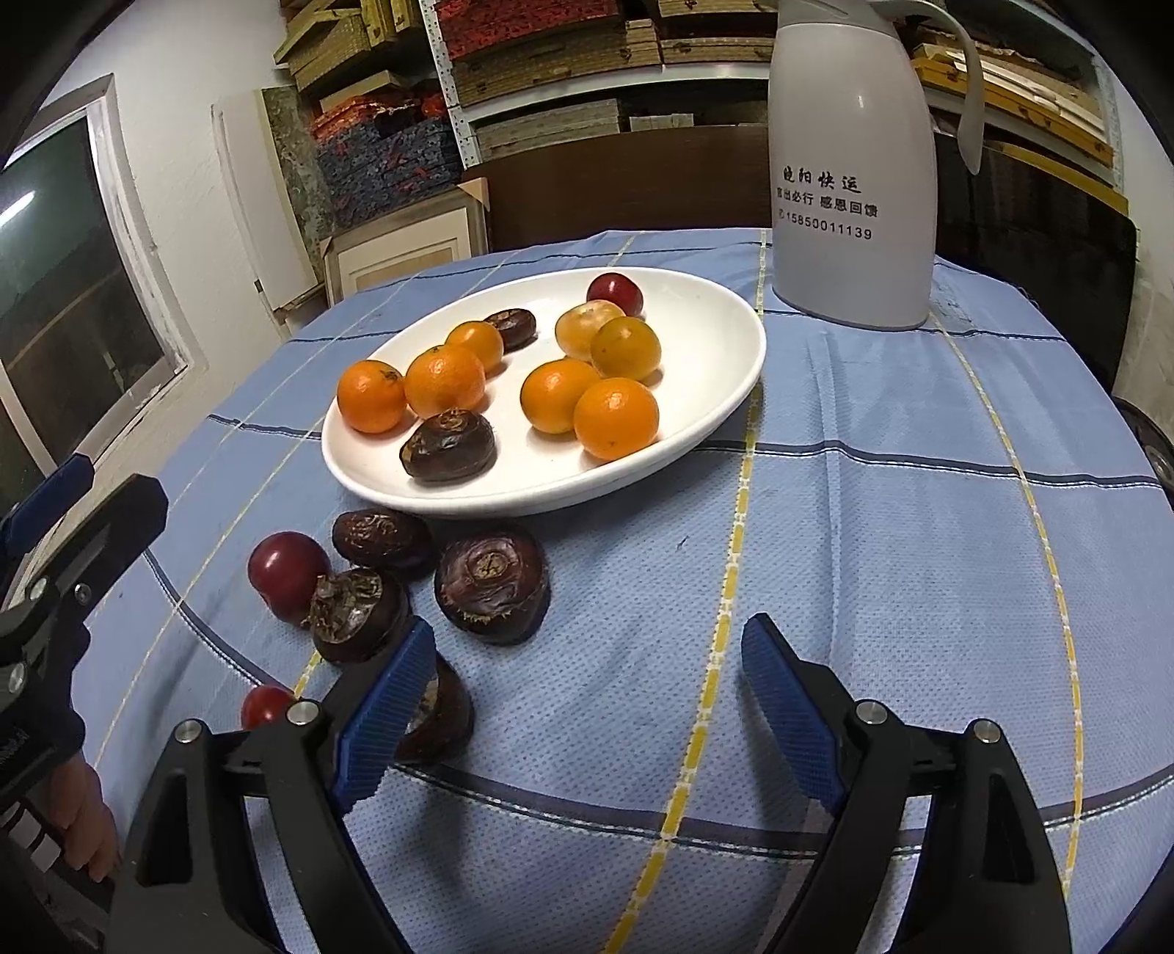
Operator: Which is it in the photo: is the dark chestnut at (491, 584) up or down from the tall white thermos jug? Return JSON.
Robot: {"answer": "down"}
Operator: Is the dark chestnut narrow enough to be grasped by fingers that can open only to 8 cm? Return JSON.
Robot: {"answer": true}
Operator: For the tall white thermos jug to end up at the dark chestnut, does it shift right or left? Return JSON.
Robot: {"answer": "left"}
